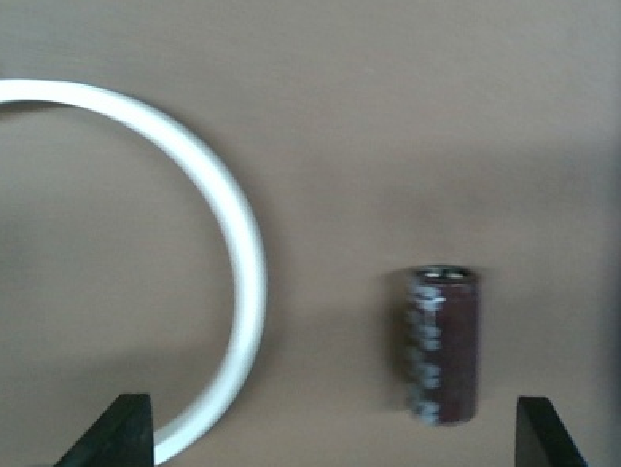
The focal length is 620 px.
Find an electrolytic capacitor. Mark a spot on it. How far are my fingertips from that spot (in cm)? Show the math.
Where the fingertips would meet: at (334, 430), depth ≈ 16.4 cm
Electrolytic capacitor: at (443, 345), depth ≈ 24.8 cm
Ahead = object depth - fingertip depth = 24.8 - 16.4 = 8.4 cm
Right of the fingertips ≈ 3.9 cm
Down from the fingertips ≈ -0.3 cm
Total distance = √(ahead² + right² + down²) = √(8.4² + 3.9² + (-0.3)²) = 9.3 cm
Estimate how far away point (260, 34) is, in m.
0.252
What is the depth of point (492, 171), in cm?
27.2
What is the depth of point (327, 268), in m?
0.267
